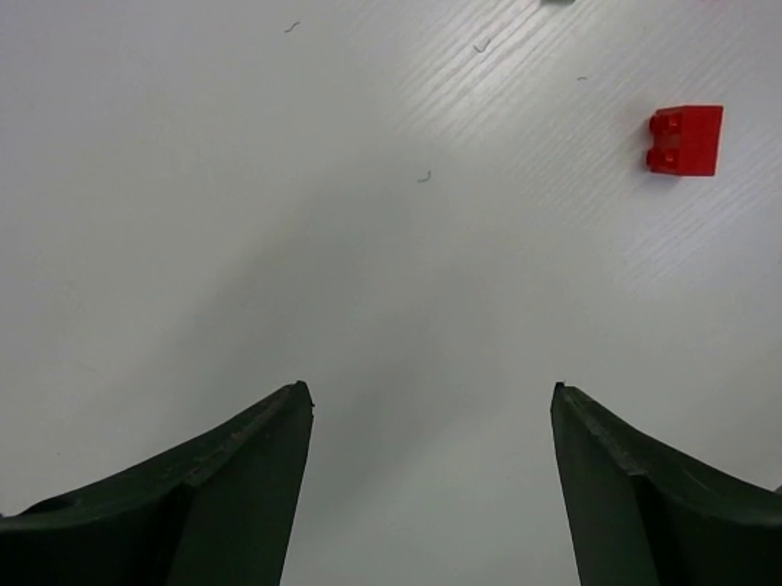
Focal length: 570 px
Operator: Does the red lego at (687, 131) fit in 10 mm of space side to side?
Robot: no
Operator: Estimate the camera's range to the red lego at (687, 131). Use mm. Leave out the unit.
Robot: 262
